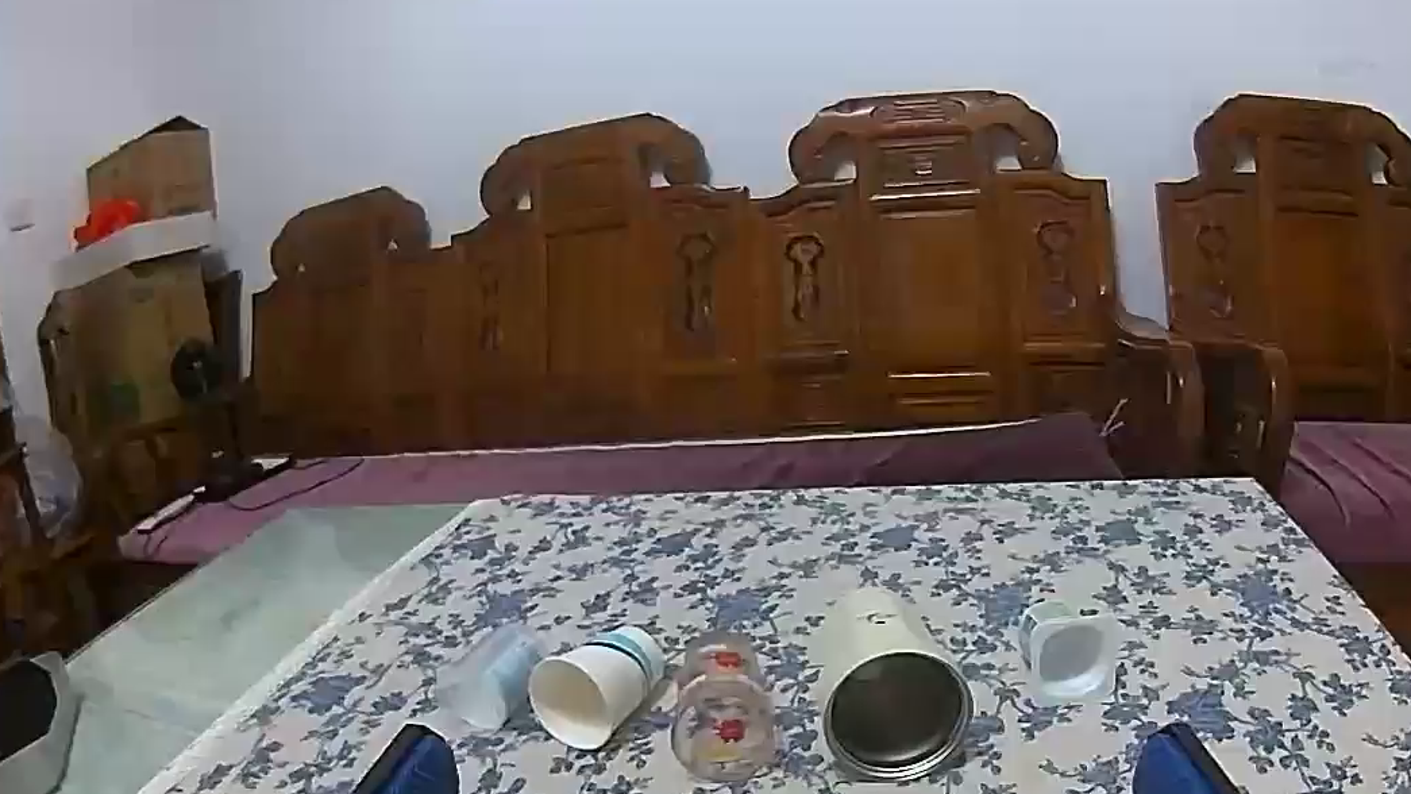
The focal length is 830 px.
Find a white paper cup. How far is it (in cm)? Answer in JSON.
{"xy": [588, 687], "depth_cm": 53.5}
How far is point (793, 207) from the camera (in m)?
1.574
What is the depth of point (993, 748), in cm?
51.0
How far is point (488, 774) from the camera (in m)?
0.524
